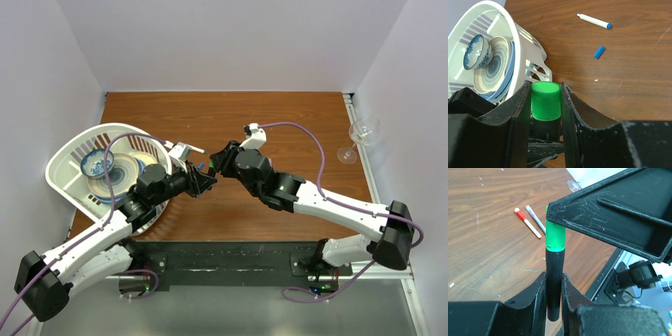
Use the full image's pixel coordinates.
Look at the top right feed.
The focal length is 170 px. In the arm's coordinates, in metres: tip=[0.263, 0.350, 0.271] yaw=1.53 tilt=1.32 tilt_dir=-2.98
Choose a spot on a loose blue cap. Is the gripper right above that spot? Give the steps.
Loose blue cap: at (599, 51)
Spot straight below the gripper: (545, 87)
Gap right in the picture ≈ -0.030 m (measured parallel to the ground, though from here the point appears right of the landing spot)
Gap up in the picture ≈ 0.139 m
Picture right, in the arm's axes = (cos(yaw), sin(yaw)) = (cos(1.53), sin(1.53)) = (0.041, 0.999)
Picture up, in the arm's axes = (-sin(yaw), cos(yaw)) = (-0.999, 0.041)
Move = gap right × picture right + gap up × picture up = -0.030 × (0.041, 0.999) + 0.139 × (-0.999, 0.041) = (-0.140, -0.024) m
New position = tip + move = (0.263, 0.350) + (-0.140, -0.024) = (0.123, 0.326) m
Distance to move = √((-0.140)² + (-0.024)²) = 0.142 m
Lined up (within 0.02 m)? 0.142 ≥ 0.02, so no
